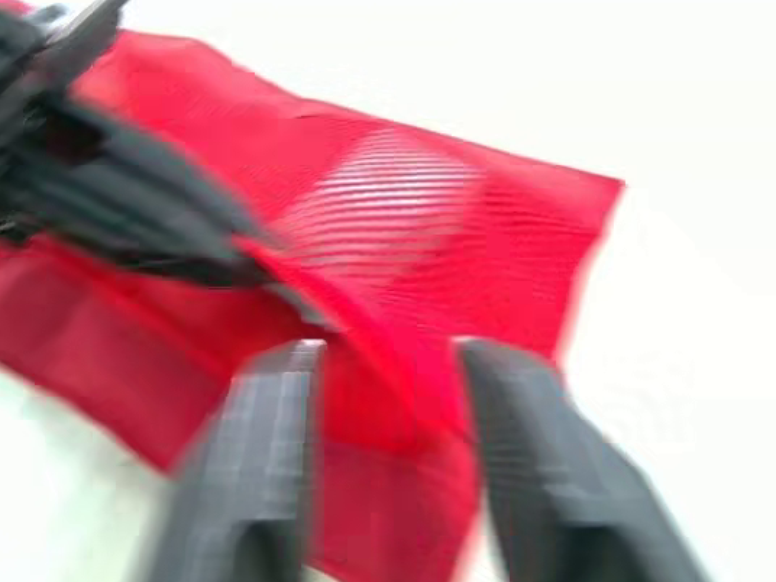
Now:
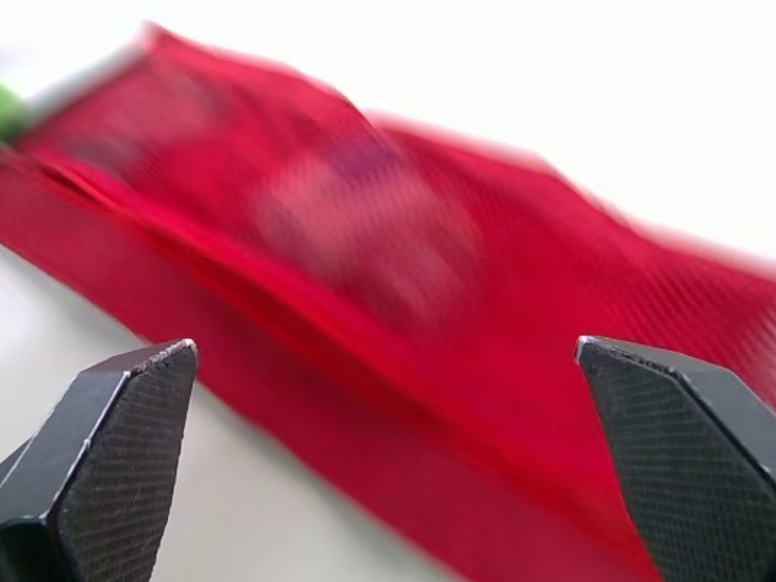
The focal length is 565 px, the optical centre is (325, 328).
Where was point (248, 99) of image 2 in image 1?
hidden
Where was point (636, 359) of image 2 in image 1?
on the gripper
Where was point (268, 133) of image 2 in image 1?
hidden
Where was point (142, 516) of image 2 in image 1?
on the gripper
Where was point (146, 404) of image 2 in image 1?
on the gripper
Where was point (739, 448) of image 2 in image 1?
on the gripper
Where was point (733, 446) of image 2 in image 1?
on the gripper
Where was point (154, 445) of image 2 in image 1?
on the gripper
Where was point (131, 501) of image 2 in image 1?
on the gripper
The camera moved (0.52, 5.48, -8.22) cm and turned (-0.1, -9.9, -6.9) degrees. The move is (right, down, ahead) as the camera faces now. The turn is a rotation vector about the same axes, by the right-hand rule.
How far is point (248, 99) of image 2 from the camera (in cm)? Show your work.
Same point in image 1: hidden, so can't triangulate
Depth by eye ≈ 31.0 cm
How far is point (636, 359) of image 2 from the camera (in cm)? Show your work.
Same point in image 1: it moves with the camera, so can't triangulate
Depth by eye ≈ 8.3 cm
